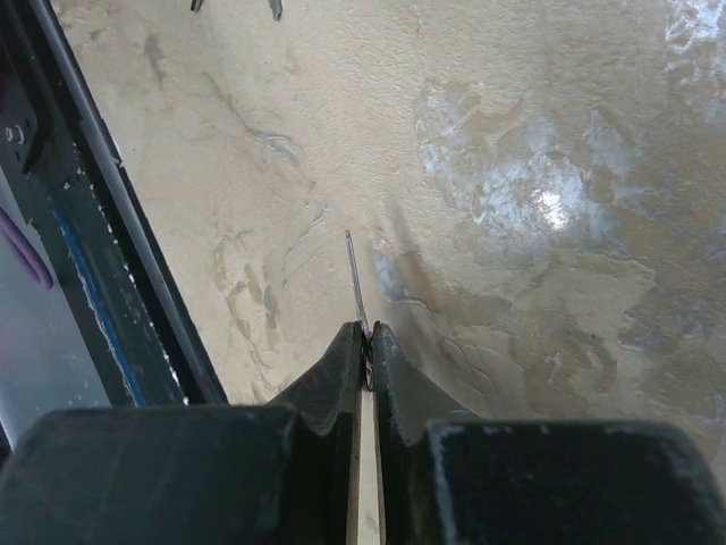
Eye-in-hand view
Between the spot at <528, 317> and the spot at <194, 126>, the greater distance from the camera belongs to the spot at <194, 126>.
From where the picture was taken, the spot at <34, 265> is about 36 cm away.
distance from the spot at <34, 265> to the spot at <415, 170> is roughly 37 cm
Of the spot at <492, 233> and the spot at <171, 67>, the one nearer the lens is the spot at <492, 233>.
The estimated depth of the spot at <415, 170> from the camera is 14 cm.
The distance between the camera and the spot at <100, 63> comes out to 24 cm.
